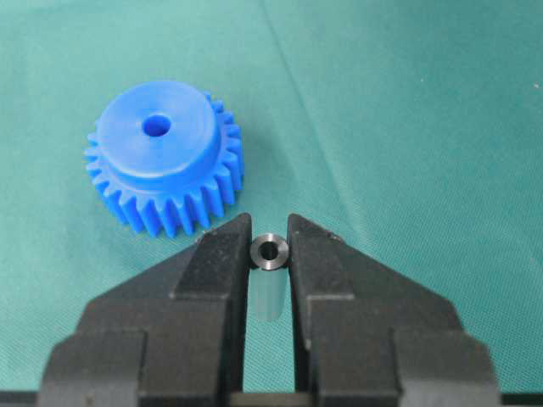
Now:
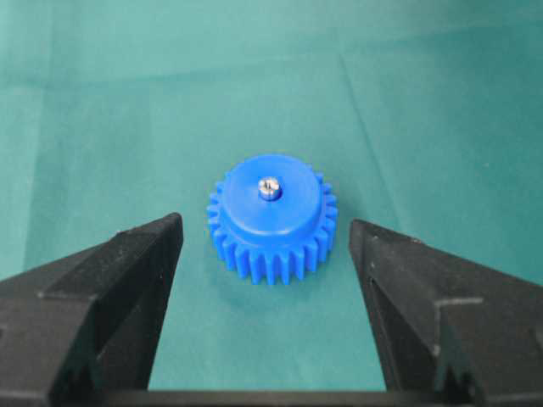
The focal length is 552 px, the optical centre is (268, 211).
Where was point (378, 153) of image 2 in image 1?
[298, 77]
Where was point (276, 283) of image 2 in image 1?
[177, 235]
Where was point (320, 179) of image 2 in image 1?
[219, 106]
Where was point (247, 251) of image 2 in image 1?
[134, 198]
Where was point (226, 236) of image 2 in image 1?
[108, 183]
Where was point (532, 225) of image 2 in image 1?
[475, 145]
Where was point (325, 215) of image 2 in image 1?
[226, 149]
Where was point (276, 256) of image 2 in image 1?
[169, 202]
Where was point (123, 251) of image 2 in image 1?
on the gripper
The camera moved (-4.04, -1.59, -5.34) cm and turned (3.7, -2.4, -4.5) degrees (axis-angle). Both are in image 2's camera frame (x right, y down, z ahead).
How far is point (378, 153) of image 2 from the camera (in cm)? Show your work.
Same point in image 1: (298, 77)
Lens distortion: small
Corrected for the turn = (298, 77) rotated by (-3.7, 2.4, 4.5) degrees = (330, 117)
Disparity in x = 330 - 378 = -48 px
Pixels from centre = 330 - 268 = 62 px
Depth = (focal length * move right - pixels from centre * move ahead) / disparity = (552 * (-4.04) - 62 * (-5.34)) / (-48) = (-2230.08 - (-331.08)) / (-48) = -1899 / (-48) = 39.6 cm
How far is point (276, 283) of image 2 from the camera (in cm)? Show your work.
Same point in image 1: (177, 235)
Lens distortion: small
Corrected for the turn = (177, 235) rotated by (-3.7, 2.4, 4.5) degrees = (197, 264)
Disparity in x = 197 - 276 = -79 px
Pixels from centre = 197 - 268 = -71 px
Depth = (focal length * move right - pixels from centre * move ahead) / disparity = (552 * (-4.04) - (-71) * (-5.34)) / (-79) = (-2230.08 - 379.14) / (-79) = -2609.22 / (-79) = 33.0 cm
